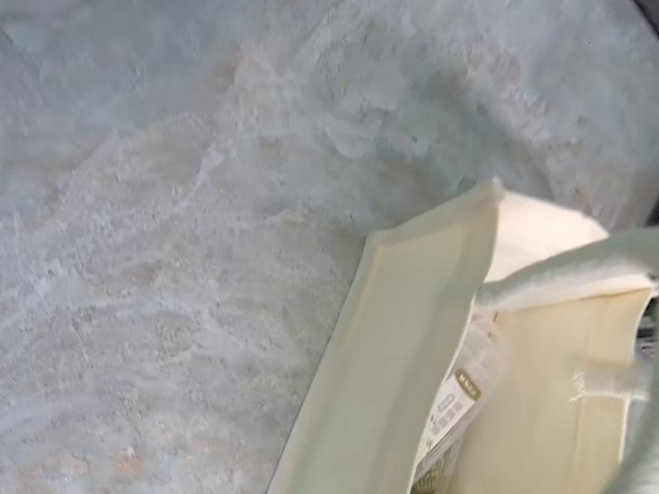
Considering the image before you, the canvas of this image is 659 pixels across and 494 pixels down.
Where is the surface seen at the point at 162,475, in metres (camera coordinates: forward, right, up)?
(0.309, -0.091, -0.123)

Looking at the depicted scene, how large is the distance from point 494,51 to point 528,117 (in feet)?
0.190

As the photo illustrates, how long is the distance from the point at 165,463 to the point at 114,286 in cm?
9.8

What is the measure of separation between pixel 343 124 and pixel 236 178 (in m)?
0.084

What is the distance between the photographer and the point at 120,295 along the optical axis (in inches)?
12.68

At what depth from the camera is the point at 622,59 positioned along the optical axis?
0.475 metres

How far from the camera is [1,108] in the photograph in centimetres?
32.7

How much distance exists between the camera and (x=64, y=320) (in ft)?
1.026

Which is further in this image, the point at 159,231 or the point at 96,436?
the point at 159,231

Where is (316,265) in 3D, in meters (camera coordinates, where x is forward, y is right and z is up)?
(0.355, -0.005, -0.014)

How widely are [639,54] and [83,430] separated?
1.813 feet

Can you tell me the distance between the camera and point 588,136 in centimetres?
44.5

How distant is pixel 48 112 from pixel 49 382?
0.137 metres

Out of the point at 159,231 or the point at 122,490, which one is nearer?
the point at 122,490

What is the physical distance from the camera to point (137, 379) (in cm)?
31.5

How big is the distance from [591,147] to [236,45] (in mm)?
307

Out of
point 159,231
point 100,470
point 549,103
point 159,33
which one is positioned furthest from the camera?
point 549,103

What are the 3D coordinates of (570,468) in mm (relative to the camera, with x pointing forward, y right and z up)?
(245, 129, -112)

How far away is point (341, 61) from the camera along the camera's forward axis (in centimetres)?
38.8

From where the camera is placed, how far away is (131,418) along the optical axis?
0.311m

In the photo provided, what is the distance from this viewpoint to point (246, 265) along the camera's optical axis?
34.3 centimetres

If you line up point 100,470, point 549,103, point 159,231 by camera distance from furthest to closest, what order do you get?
1. point 549,103
2. point 159,231
3. point 100,470

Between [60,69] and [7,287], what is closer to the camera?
[7,287]
